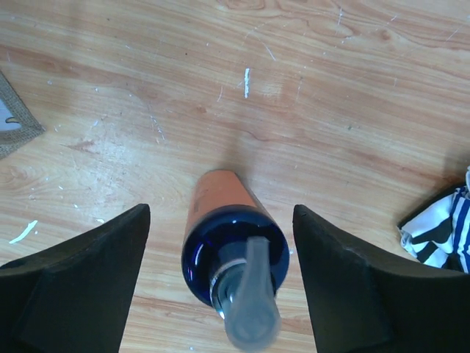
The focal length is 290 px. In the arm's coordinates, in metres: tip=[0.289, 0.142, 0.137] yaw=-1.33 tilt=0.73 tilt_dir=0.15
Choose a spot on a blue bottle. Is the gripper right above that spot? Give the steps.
Blue bottle: at (236, 250)
Going straight down, the gripper lands at: (220, 212)
Gap right in the image ≈ 0.005 m
Gap up in the image ≈ -0.012 m
Image right, in the arm's axes = (cos(yaw), sin(yaw)) = (cos(-1.33), sin(-1.33)) = (0.238, -0.971)
Image up, in the arm's axes = (-sin(yaw), cos(yaw)) = (0.971, 0.238)
Move = gap right * image right + gap up * image up = 0.005 * (0.238, -0.971) + (-0.012) * (0.971, 0.238) = (-0.010, -0.008) m
Goal = tip + move = (0.289, 0.142) + (-0.010, -0.008) = (0.279, 0.134) m
Distance to move = sqrt((-0.010)^2 + (-0.008)^2) = 0.013 m
Lined up (within 0.02 m)? 0.013 < 0.02, so yes
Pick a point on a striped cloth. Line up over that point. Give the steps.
Striped cloth: at (435, 234)
Going straight down, the gripper lands at: (220, 212)
Gap right in the image ≈ 0.207 m
Gap up in the image ≈ -0.052 m
Image right, in the arm's axes = (cos(yaw), sin(yaw)) = (cos(-1.33), sin(-1.33)) = (0.238, -0.971)
Image up, in the arm's axes = (-sin(yaw), cos(yaw)) = (0.971, 0.238)
Move = gap right * image right + gap up * image up = 0.207 * (0.238, -0.971) + (-0.052) * (0.971, 0.238) = (-0.001, -0.213) m
Goal = tip + move = (0.289, 0.142) + (-0.001, -0.213) = (0.288, -0.071) m
Distance to move = sqrt((-0.001)^2 + (-0.213)^2) = 0.213 m
Lined up before moving (within 0.02 m)? 0.213 >= 0.02, so no
